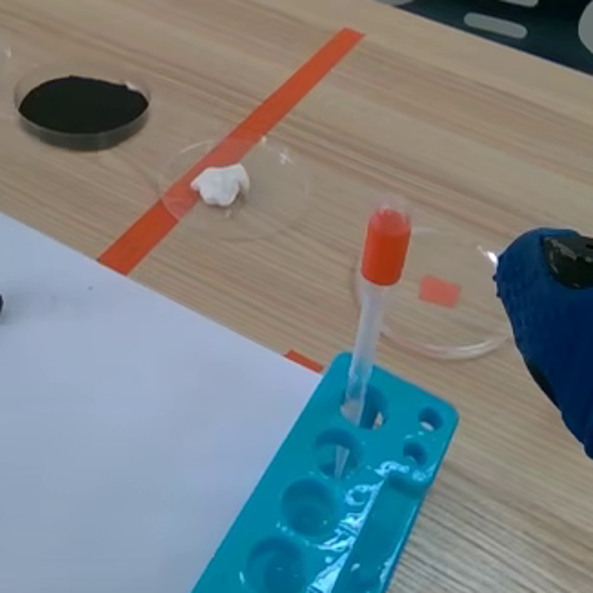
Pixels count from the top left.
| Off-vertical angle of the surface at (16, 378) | 90 degrees |
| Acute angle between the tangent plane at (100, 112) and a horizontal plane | 3 degrees |
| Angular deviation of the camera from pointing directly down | 41 degrees |
